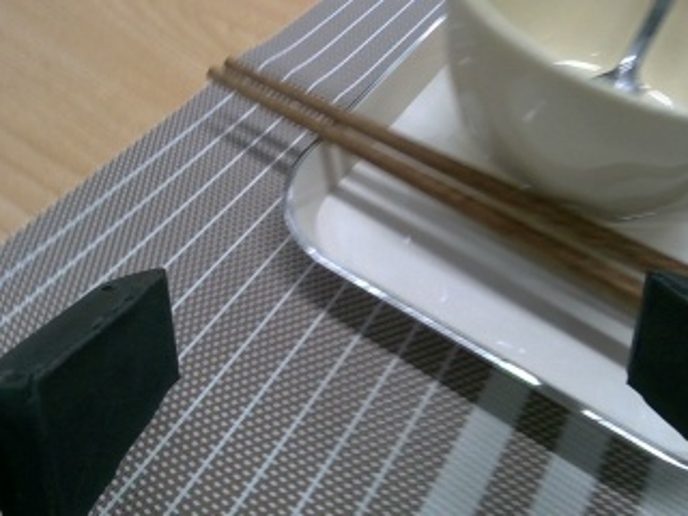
Query: Could you estimate how far the white square plate at [409, 267] is from the camera?
Result: 148 mm.
Query: Work out how far the grey striped woven placemat at [259, 409] is from the camera's viewpoint.
Result: 126 mm.
Query: Which one's nearer, the surface at [33, 142] or the cream ceramic bowl at [613, 138]?
Result: The cream ceramic bowl at [613, 138].
Query: Along the viewing direction, how far away is the surface at [287, 353]?
Result: 135 mm.
Query: From where the camera is, is the surface at [424, 254] the more distant one compared to the surface at [413, 35]? Reply YES or NO.
Result: NO.
Query: How much farther off is the surface at [216, 207] than the surface at [471, 471]?
Result: 45 mm.
Query: Quick check: how far is the cream ceramic bowl at [613, 138] from the white square plate at [409, 267]?
Result: 67 mm.
